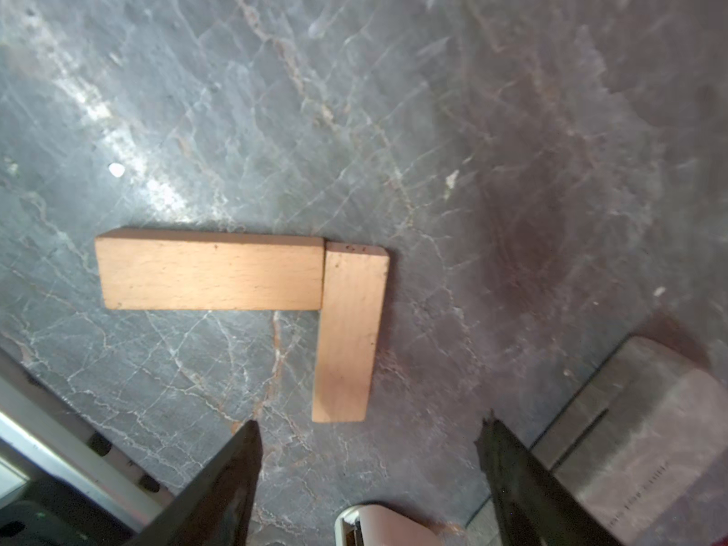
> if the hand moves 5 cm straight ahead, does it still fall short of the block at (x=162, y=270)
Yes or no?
No.
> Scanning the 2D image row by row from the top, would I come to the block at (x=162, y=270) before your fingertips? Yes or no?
Yes.
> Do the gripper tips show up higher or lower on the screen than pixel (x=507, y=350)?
Lower.
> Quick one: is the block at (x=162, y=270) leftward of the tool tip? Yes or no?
Yes.
